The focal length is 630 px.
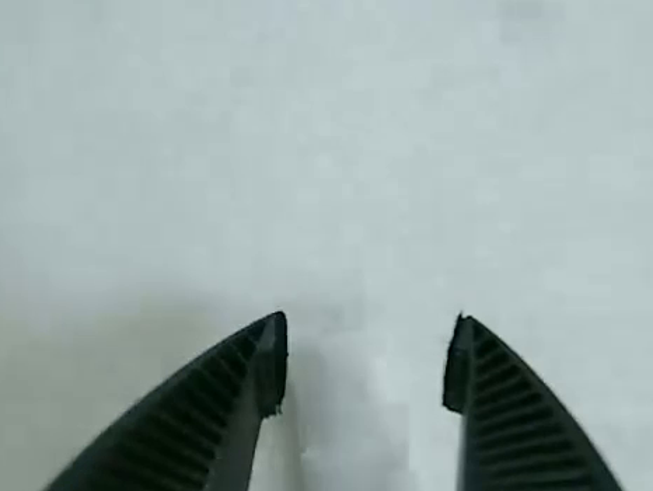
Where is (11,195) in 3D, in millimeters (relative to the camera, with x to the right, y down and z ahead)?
(-88, -14, 179)

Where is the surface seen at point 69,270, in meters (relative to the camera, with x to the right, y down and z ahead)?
(-0.070, 0.007, 0.174)

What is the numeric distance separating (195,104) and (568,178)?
0.117 m

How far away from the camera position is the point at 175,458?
9.6cm

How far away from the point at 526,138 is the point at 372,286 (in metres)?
0.072

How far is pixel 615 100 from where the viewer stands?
8.44 inches

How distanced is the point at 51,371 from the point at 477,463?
0.390 feet

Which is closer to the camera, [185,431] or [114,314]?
[185,431]

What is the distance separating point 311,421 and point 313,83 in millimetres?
103

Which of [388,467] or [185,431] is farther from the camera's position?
[388,467]

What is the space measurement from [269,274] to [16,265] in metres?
0.068

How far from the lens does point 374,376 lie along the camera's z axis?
6.84 inches

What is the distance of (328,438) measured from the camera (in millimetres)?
167

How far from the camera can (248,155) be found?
19.1cm

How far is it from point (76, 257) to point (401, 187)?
0.311 ft

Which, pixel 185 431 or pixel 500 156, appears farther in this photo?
pixel 500 156

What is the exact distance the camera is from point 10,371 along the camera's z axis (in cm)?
16.4

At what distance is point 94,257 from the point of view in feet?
0.577

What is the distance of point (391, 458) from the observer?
0.168 metres

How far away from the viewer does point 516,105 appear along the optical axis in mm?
203

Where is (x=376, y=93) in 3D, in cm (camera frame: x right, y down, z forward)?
(1.6, -4.8, 20.2)
